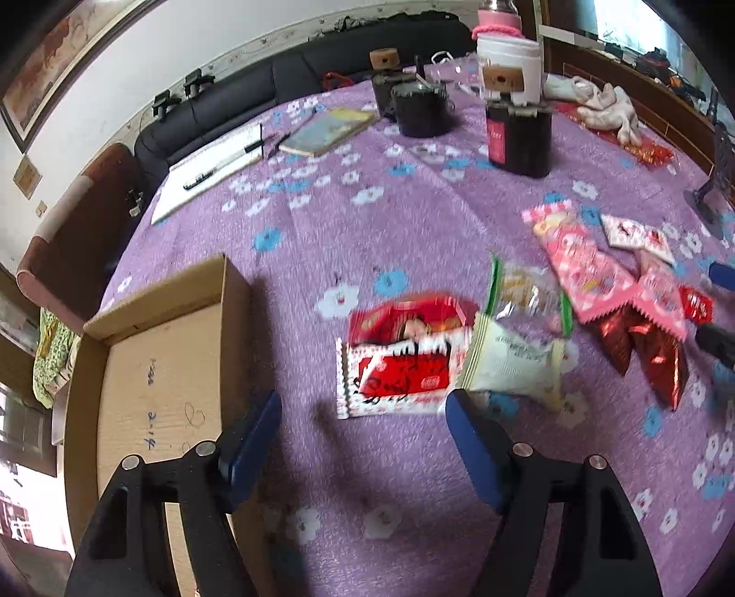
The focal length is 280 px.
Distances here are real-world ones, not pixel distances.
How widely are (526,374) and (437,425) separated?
0.047 meters

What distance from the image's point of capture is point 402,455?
0.118 metres

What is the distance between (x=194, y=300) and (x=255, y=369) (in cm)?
7.8

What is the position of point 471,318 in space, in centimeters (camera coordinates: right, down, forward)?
(5.1, 0.1, 12.7)

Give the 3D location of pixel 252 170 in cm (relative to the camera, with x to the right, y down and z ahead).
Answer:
(-13.7, -18.1, 29.5)

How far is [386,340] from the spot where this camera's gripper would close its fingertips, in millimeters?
27

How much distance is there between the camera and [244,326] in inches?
6.25

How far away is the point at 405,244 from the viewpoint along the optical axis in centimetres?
17.5

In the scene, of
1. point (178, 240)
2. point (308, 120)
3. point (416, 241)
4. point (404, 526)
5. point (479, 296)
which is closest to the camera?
point (404, 526)

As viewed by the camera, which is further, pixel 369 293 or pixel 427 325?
pixel 369 293

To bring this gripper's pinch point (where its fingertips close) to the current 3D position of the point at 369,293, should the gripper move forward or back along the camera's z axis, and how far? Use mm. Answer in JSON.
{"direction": "forward", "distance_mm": 33}

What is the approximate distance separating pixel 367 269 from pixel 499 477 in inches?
5.40

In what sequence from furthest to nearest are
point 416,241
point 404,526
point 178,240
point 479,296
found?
point 178,240 > point 416,241 > point 479,296 > point 404,526

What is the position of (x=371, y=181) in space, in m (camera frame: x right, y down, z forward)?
(0.007, -0.114, 0.218)

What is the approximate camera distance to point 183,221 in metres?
0.278

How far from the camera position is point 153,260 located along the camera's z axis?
0.825ft

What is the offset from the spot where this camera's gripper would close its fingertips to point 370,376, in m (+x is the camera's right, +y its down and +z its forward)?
(0.004, -0.007, 0.000)

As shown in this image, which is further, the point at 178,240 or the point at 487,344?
the point at 178,240

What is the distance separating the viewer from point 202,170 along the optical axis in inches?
13.13

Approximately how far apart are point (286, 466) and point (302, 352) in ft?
0.209

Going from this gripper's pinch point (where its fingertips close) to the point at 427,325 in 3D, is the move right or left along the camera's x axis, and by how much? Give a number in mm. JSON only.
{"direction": "right", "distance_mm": 31}

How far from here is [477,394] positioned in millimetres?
117

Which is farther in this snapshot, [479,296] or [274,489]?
[479,296]

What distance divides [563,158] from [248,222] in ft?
1.004

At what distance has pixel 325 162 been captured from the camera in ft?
0.846

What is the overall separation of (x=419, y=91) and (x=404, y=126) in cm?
4.7

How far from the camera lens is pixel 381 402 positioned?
12.8 cm
